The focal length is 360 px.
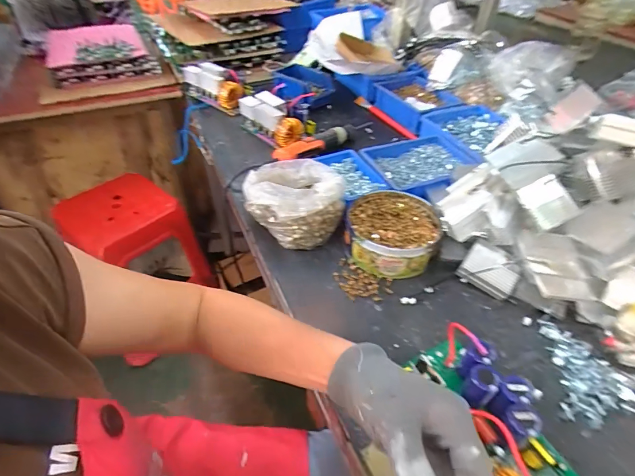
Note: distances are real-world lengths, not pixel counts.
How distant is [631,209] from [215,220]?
134.5 centimetres

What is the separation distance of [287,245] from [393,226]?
179 mm

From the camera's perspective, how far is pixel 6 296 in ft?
0.734

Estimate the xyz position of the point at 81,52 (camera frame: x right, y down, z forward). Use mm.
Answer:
(-740, -582, 1142)

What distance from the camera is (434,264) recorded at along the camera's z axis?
1.892 feet

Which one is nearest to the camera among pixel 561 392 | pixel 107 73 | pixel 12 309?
pixel 12 309

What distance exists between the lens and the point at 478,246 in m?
0.564

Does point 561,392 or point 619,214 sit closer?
point 561,392

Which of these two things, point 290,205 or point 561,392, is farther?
point 290,205

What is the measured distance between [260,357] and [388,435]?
0.521 feet

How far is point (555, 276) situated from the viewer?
1.609 ft

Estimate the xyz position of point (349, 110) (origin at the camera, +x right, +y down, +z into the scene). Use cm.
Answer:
(8.6, -33.7, 96.3)

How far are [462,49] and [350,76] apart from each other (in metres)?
0.285

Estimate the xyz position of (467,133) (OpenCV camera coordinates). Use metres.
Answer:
(0.335, -0.233, 0.817)

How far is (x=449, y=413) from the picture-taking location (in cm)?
24.0

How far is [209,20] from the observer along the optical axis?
1106 millimetres

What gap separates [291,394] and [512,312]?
2.754 feet

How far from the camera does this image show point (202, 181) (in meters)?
1.419

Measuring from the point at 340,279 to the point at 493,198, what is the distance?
0.250 metres

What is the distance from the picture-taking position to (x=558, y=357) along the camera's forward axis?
1.515ft

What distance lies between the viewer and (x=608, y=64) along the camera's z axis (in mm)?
1394

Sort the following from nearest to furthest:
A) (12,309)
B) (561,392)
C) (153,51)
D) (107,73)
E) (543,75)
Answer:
(12,309)
(561,392)
(543,75)
(107,73)
(153,51)

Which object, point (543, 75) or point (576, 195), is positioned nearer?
point (576, 195)
